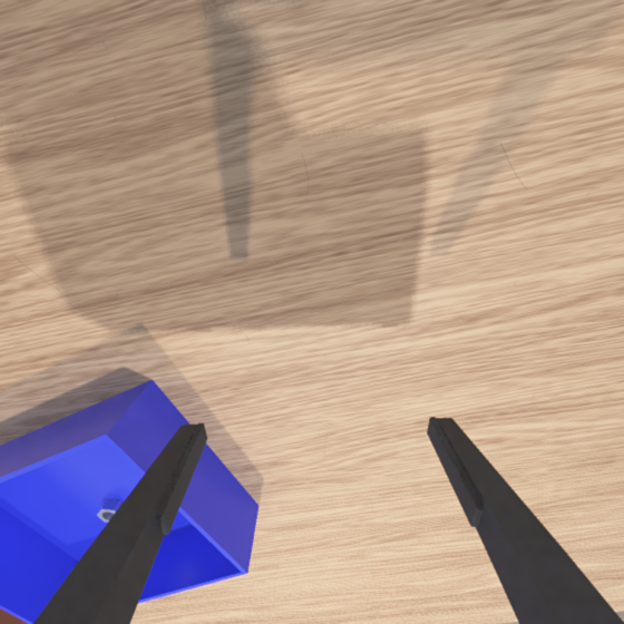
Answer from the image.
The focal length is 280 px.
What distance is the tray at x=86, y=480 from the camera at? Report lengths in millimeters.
219 millimeters
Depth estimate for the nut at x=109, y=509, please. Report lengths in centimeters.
22.0 centimeters
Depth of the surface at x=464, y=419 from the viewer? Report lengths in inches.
7.8 inches
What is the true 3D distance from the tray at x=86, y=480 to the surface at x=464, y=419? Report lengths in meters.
0.288 meters
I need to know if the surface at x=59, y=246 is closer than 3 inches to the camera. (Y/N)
N
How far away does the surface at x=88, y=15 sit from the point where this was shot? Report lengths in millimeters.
114 millimeters
